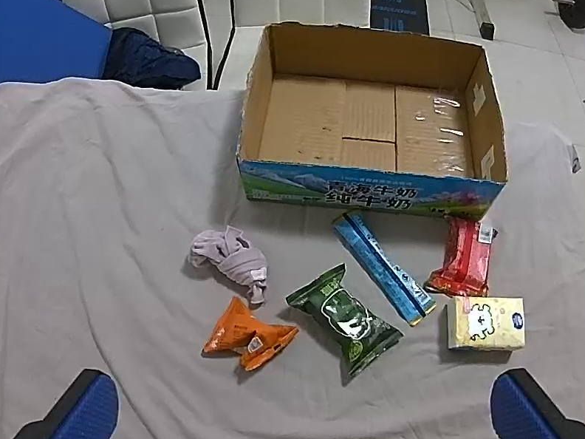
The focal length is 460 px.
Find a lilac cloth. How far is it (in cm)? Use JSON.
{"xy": [227, 247], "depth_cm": 48.7}
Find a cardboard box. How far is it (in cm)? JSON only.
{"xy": [351, 114], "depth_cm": 57.9}
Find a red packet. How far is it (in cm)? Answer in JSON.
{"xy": [462, 274], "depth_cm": 48.5}
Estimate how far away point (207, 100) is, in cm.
59.9
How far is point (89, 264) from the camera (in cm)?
49.3
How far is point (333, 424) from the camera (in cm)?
42.2
